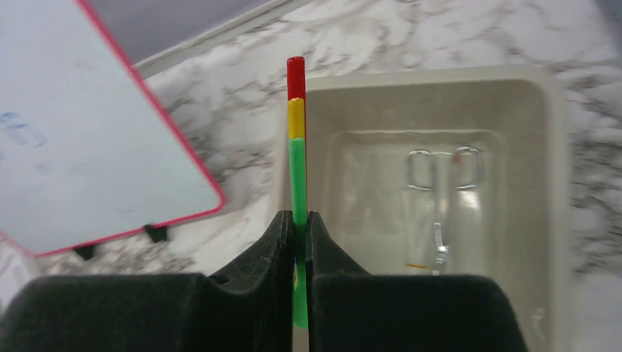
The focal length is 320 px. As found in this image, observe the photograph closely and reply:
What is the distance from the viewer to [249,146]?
1.499 ft

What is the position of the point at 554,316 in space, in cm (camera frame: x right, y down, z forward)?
(14.8, 8.5, 19.3)

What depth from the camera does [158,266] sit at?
47.9 centimetres

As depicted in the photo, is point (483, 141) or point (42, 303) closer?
point (42, 303)

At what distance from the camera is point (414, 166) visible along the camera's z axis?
1.225 ft

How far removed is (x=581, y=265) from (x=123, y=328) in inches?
15.91

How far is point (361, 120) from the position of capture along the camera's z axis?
1.091ft

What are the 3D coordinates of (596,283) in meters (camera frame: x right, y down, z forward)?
(0.274, 0.102, 0.304)

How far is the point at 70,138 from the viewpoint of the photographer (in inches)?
14.81

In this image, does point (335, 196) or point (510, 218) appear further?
point (335, 196)

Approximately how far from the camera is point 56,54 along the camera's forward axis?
1.024 ft

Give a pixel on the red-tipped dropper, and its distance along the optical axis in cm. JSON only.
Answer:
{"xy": [295, 132], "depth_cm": 10.8}

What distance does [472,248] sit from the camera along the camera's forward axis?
0.338 meters

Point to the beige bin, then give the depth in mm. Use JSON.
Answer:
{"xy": [555, 147], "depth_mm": 206}

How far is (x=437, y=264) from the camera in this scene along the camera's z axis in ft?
1.135

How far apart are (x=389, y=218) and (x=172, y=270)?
12.84 inches

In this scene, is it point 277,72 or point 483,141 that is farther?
point 277,72

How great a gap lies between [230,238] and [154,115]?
192 mm

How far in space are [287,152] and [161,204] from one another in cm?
24.0
